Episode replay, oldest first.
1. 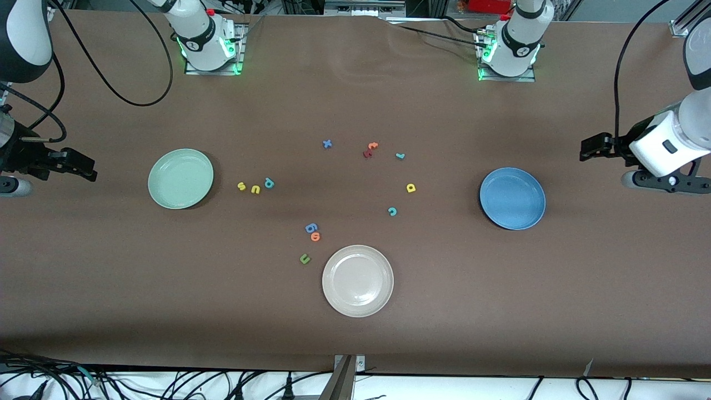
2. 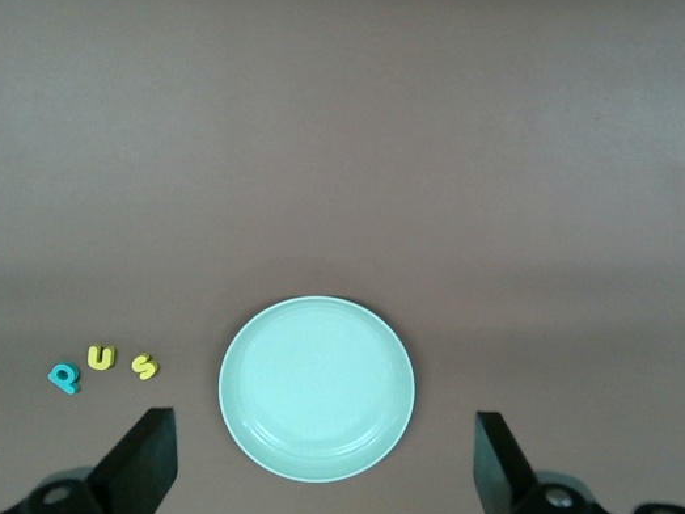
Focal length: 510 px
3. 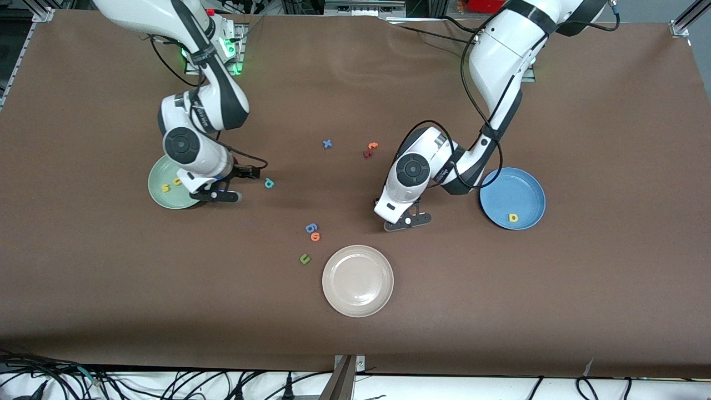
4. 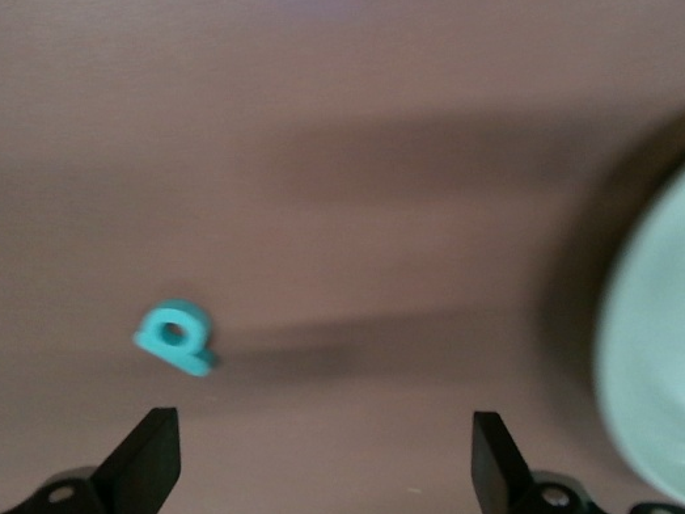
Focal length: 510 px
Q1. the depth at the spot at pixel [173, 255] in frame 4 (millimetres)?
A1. 204 millimeters

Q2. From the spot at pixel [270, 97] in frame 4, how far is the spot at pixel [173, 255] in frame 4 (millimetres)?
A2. 73 millimeters

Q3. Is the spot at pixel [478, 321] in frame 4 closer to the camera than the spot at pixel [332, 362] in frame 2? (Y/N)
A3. Y

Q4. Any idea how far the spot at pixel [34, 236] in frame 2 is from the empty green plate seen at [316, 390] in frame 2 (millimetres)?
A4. 328 millimeters

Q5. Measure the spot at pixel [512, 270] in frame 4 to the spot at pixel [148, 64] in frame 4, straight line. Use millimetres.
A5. 158 millimeters

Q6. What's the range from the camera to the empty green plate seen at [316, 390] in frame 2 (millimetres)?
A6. 540 millimeters

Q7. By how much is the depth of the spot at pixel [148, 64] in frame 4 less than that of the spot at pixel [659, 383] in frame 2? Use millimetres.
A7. 359 millimeters

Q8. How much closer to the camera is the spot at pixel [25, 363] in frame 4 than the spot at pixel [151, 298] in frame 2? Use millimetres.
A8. 309 millimeters

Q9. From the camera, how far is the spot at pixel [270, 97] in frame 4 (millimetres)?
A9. 181 millimeters

